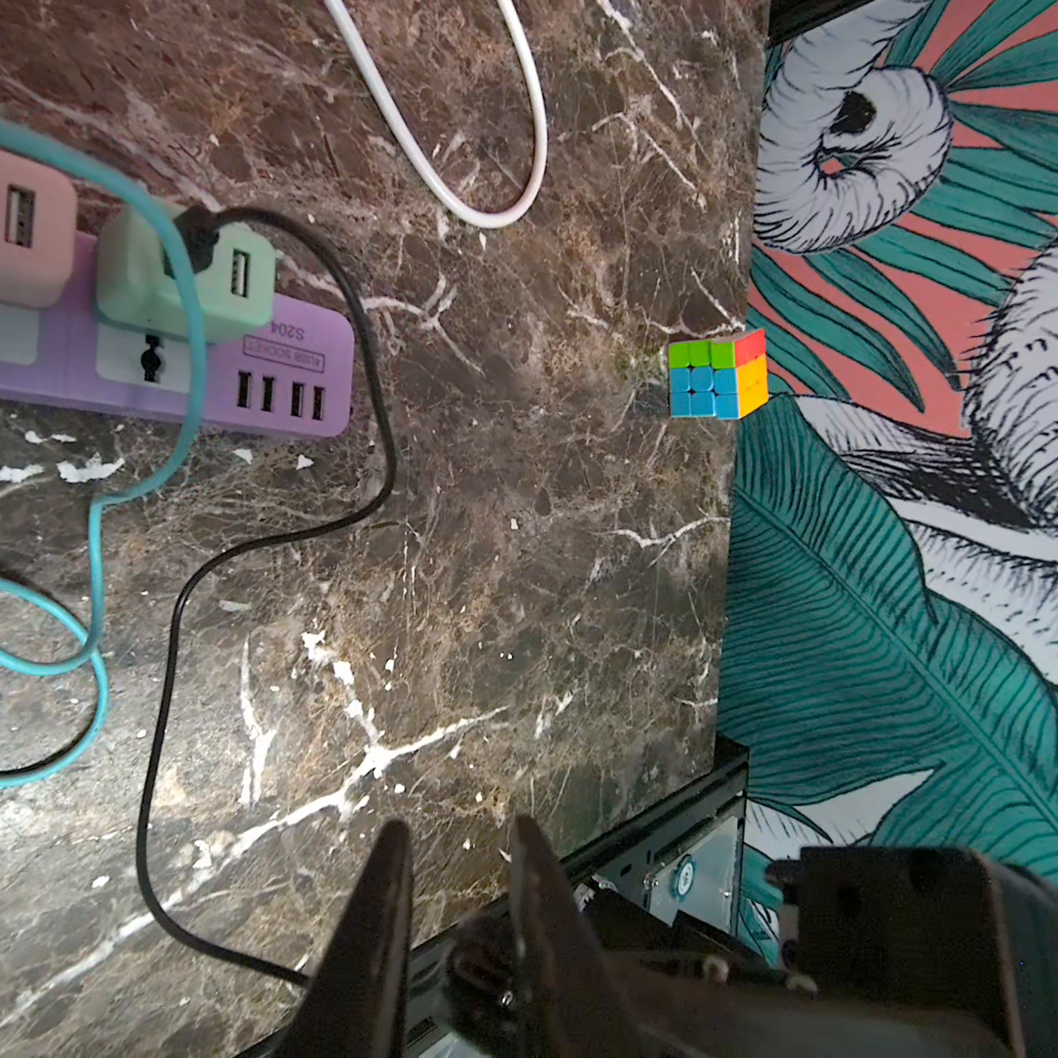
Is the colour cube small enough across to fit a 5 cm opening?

No

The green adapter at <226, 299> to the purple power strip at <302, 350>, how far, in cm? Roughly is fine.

Around 7 cm

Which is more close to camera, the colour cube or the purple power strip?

The purple power strip

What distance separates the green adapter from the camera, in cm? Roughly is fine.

Around 17 cm

